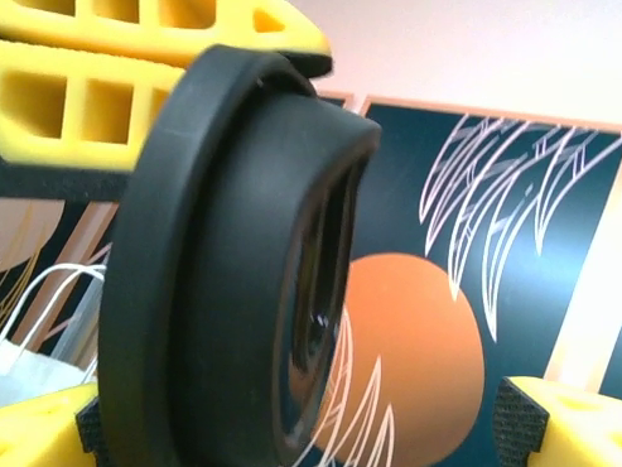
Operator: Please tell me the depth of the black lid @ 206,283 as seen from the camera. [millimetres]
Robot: 67 millimetres.
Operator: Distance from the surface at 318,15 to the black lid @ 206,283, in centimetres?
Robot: 80.8 centimetres.
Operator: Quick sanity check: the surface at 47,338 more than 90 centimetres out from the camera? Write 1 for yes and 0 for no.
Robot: 0
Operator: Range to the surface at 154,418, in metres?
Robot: 0.066 metres.
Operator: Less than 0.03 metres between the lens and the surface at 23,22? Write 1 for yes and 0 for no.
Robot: 0
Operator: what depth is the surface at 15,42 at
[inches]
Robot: 3.1 inches.
